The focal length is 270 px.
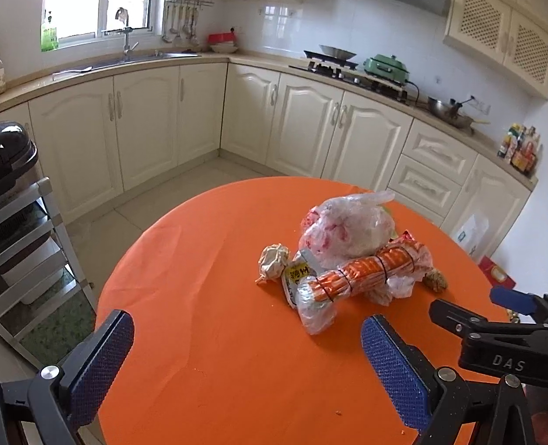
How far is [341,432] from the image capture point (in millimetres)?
208

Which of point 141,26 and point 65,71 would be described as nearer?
point 65,71

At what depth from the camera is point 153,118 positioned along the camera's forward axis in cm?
145.3

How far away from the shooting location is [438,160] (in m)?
1.402

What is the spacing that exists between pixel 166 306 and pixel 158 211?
1333 mm

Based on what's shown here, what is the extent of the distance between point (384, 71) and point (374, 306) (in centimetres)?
160.9

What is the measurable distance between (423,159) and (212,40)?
203.1cm

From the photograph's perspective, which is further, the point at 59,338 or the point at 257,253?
the point at 59,338

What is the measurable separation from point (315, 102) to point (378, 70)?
47.0 cm

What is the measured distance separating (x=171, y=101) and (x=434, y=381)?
179.8 cm

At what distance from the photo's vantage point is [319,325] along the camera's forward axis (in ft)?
0.958

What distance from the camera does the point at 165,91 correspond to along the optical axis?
1.427 meters

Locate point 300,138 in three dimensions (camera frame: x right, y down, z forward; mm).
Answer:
(187, -577, 1831)

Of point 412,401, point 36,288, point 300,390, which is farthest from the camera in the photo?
point 36,288

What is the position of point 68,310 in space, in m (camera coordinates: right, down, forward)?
(-0.716, 0.304, 0.723)

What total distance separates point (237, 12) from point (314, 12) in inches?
30.20

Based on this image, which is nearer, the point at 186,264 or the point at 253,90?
the point at 186,264

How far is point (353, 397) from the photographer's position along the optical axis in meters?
0.241

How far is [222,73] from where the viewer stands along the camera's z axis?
1776mm

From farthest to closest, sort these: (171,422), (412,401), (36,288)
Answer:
(36,288) > (171,422) > (412,401)

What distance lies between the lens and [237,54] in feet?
6.892

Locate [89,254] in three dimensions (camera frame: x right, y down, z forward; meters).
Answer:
(-0.927, 0.152, 1.147)

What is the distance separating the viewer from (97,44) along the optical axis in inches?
49.77
